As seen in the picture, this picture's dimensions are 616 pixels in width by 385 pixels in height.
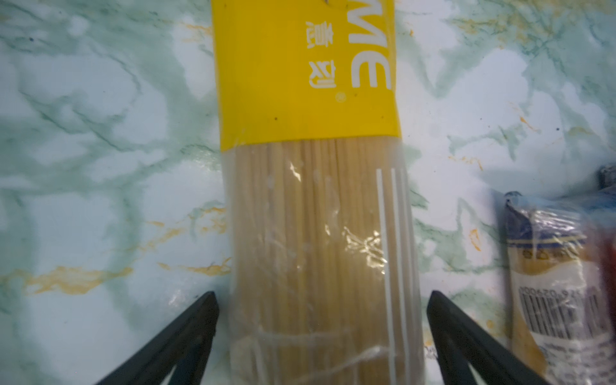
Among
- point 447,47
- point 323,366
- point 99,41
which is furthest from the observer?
point 447,47

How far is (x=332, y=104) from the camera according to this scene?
2.95 inches

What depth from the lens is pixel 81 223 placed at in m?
0.091

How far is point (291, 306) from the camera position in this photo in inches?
2.80

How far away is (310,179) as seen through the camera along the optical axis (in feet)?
0.240

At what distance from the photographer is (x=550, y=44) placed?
5.24 inches

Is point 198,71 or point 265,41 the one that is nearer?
point 265,41

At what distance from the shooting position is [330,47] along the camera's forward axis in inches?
2.99

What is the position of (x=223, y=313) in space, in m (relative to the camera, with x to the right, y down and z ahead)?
(-0.045, 0.058, 0.099)

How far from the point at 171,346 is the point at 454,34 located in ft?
0.595

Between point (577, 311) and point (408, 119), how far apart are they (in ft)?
0.361

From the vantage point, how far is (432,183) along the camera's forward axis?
0.118 metres

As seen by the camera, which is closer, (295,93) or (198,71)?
(295,93)

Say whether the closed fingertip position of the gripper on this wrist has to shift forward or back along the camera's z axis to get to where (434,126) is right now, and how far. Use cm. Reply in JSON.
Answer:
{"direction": "forward", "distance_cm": 2.5}

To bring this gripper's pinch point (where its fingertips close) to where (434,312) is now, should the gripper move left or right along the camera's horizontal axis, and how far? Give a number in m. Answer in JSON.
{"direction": "right", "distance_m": 0.049}

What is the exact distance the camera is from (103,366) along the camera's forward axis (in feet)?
0.298

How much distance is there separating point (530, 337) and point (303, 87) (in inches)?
6.13

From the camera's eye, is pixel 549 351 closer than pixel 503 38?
Yes

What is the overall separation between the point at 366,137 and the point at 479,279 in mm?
109

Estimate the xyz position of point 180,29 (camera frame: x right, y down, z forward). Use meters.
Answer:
(-0.065, -0.064, 0.099)

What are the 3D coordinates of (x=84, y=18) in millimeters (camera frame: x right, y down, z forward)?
(-103, -64, 93)

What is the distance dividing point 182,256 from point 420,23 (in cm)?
16.4

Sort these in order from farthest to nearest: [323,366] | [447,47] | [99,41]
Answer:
[447,47] > [99,41] > [323,366]

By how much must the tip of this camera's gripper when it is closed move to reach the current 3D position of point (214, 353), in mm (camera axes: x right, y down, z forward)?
(-48, 24, 4)

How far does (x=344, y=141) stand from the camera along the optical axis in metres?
0.075

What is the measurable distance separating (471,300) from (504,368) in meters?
0.066

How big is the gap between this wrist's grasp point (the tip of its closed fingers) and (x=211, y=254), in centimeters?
5.3
